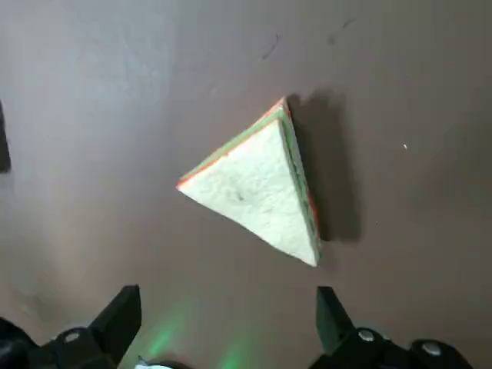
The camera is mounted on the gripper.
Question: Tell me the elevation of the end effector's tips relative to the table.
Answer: 150 millimeters

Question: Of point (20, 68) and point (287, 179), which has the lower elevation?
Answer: Point (20, 68)

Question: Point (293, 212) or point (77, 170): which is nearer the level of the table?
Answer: Point (77, 170)

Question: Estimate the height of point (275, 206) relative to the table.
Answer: 45 millimeters

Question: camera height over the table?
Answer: 249 millimeters

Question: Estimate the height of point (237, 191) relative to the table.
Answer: 47 millimeters

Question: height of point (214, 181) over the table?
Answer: 49 millimeters

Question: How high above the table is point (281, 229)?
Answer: 44 millimeters

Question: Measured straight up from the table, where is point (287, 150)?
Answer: 42 millimeters

